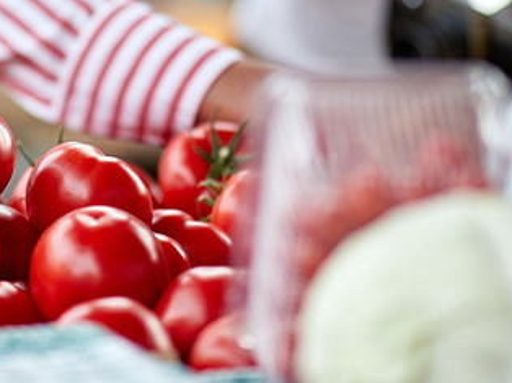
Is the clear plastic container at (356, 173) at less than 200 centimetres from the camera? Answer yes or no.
yes
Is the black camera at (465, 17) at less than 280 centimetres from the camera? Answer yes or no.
yes
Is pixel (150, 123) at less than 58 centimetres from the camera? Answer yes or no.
no
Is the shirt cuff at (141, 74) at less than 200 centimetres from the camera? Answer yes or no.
yes
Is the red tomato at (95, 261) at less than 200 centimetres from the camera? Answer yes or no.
yes
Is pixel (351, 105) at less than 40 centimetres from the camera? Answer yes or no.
no
